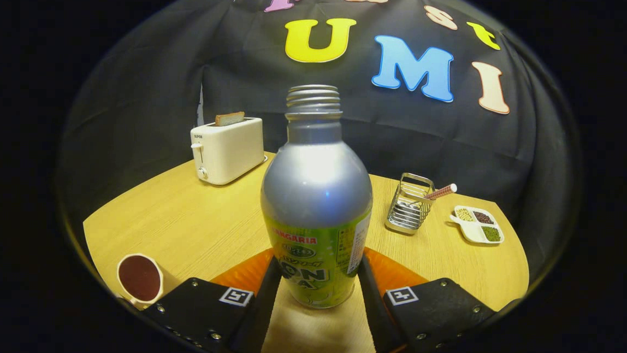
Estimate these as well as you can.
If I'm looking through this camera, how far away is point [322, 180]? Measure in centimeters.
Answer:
7.7 centimeters.
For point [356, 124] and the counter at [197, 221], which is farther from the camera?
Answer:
Point [356, 124].
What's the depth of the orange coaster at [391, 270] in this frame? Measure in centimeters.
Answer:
9.6 centimeters.
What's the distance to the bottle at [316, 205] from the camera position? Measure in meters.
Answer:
0.075 meters.
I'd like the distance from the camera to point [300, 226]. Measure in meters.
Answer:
0.078 meters.
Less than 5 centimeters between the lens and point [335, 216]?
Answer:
No.
